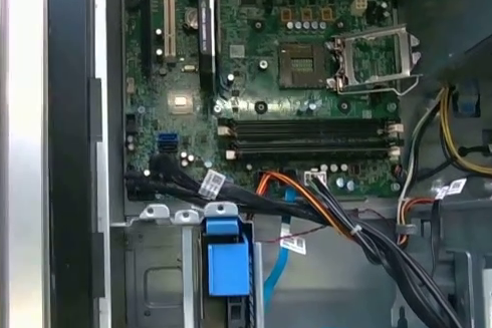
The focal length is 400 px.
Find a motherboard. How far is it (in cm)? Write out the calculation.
Pixel: (236, 92)
Opposite edges: (126, 79), (379, 79)
Span in pixels = 379 − 126 = 253 px
Physical span ≈ 21.8 cm
Depth = focal length × physical span ÷ span in pixels = 400 × 21.8 ÷ 253 = 34.5 cm
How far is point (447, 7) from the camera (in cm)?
29.4
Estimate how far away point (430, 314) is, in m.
0.242
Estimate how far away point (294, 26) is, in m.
0.356
